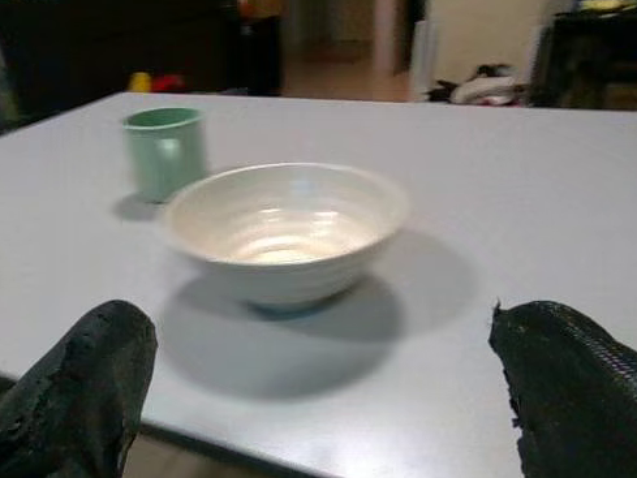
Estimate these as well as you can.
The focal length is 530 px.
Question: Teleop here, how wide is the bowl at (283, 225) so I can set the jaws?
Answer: Roughly 13.8 centimetres.

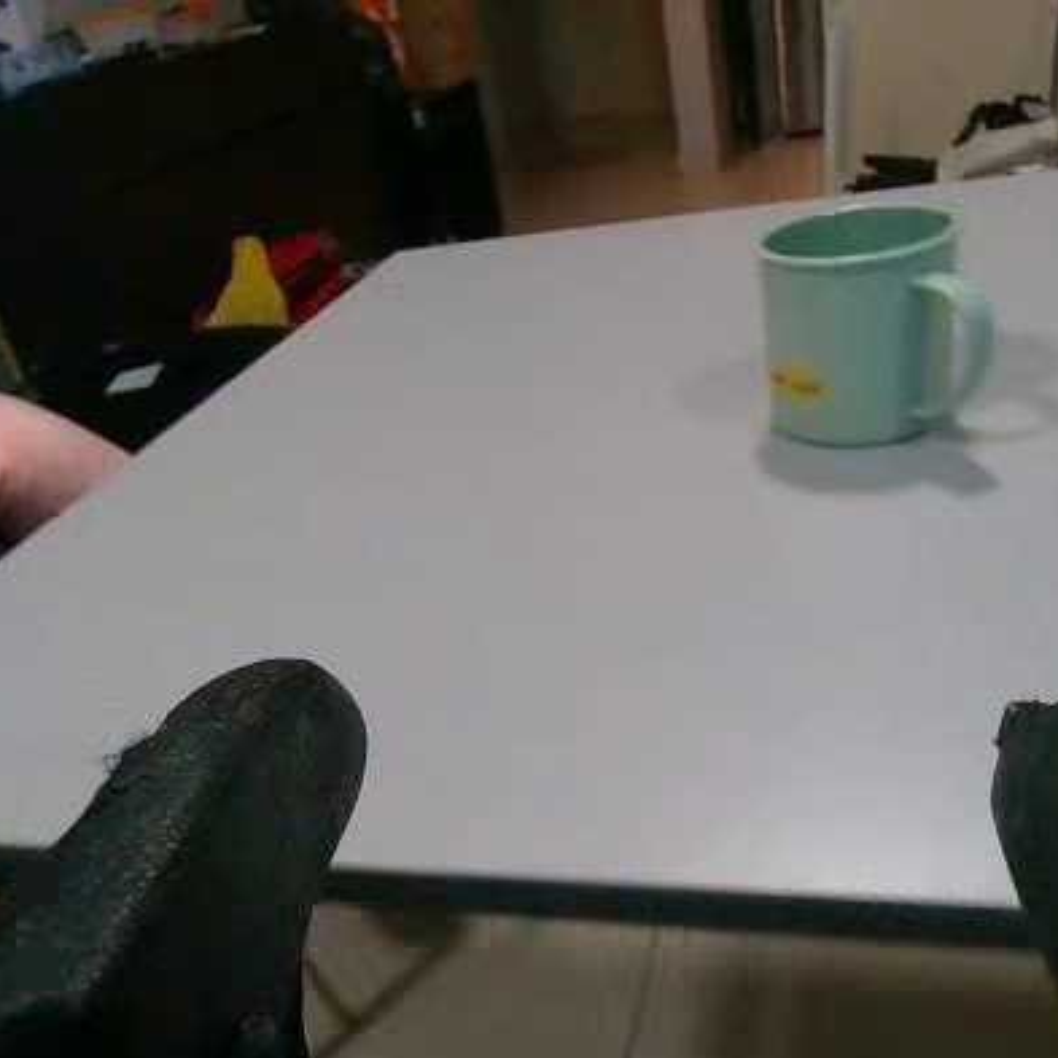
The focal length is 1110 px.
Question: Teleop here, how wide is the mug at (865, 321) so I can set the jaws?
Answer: Roughly 8.5 centimetres.

